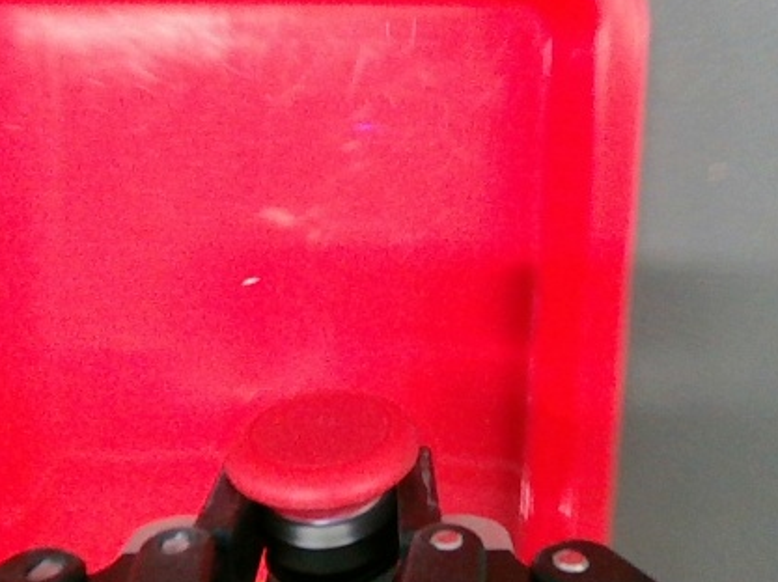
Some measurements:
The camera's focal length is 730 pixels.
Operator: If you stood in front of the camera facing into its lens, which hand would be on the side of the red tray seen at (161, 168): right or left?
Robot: right
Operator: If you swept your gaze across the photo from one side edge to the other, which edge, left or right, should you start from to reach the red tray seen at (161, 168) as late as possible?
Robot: right
